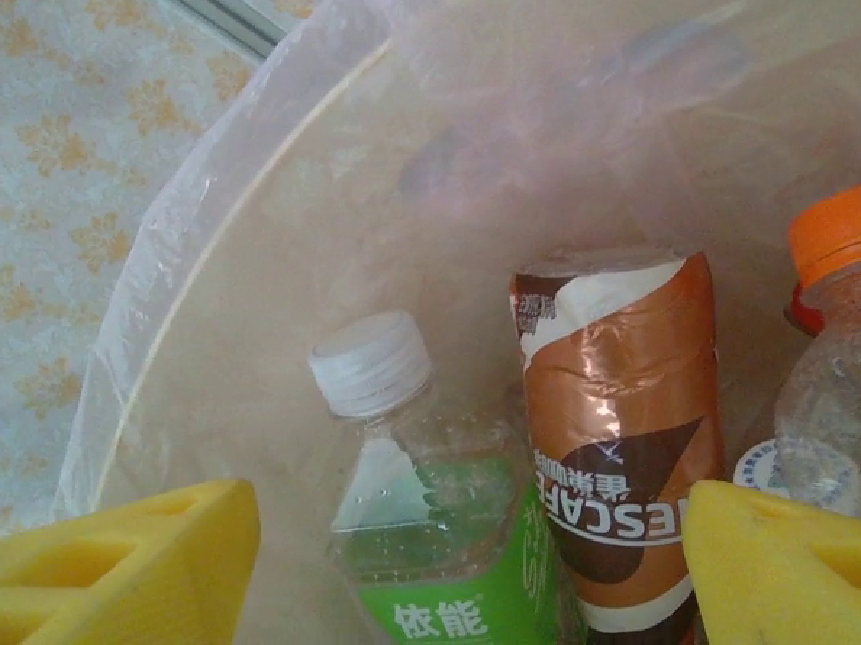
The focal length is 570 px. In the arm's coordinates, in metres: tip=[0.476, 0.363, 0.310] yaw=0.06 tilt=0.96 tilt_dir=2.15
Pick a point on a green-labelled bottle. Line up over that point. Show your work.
Green-labelled bottle: pixel (422, 531)
Where the gripper would land: (631, 500)
Gap right in the picture ≈ -0.051 m
Gap up in the picture ≈ -0.008 m
Picture right, in the arm's axes = (cos(yaw), sin(yaw)) = (cos(0.06), sin(0.06)) = (0.998, 0.060)
Picture up, in the arm's axes = (-sin(yaw), cos(yaw)) = (-0.060, 0.998)
Move = gap right * picture right + gap up * picture up = -0.051 * (0.998, 0.060) + (-0.008) * (-0.060, 0.998) = (-0.050, -0.011) m
Target = tip + move = (0.476, 0.363) + (-0.050, -0.011) = (0.426, 0.352) m
Distance to move = sqrt((-0.050)^2 + (-0.011)^2) = 0.051 m
Lined up to begin with (within 0.02 m)? 0.051 >= 0.02, so no
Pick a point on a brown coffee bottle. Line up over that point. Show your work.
Brown coffee bottle: pixel (624, 429)
Where the gripper would land: (631, 500)
Gap right in the picture ≈ 0.002 m
Gap up in the picture ≈ 0.018 m
Picture right, in the arm's axes = (cos(yaw), sin(yaw)) = (cos(0.06), sin(0.06)) = (0.998, 0.060)
Picture up, in the arm's axes = (-sin(yaw), cos(yaw)) = (-0.060, 0.998)
Move = gap right * picture right + gap up * picture up = 0.002 * (0.998, 0.060) + 0.018 * (-0.060, 0.998) = (0.001, 0.018) m
Target = tip + move = (0.476, 0.363) + (0.001, 0.018) = (0.477, 0.381) m
Distance to move = sqrt(0.001^2 + 0.018^2) = 0.018 m
Lined up to begin with (within 0.02 m)? 0.018 < 0.02, so yes
